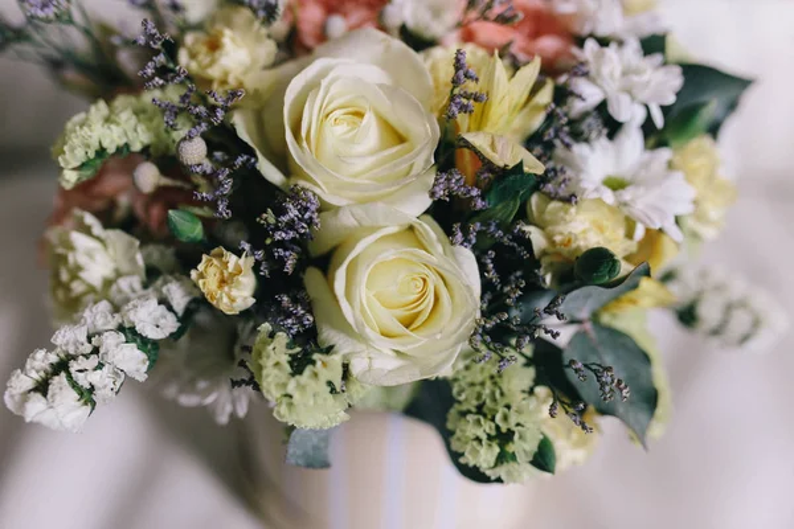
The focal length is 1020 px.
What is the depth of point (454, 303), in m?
0.346
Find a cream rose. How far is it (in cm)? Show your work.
Location: (351, 124)
Edges: (237, 124), (436, 124)
Size in the image = 436 - 237 = 199 px
Real size ~ 7.0 cm
Distance = focal length * real size / size in the image = 1020 * 7.0 / 199 = 35.9 cm
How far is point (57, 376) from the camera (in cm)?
33.9
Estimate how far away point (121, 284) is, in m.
0.383
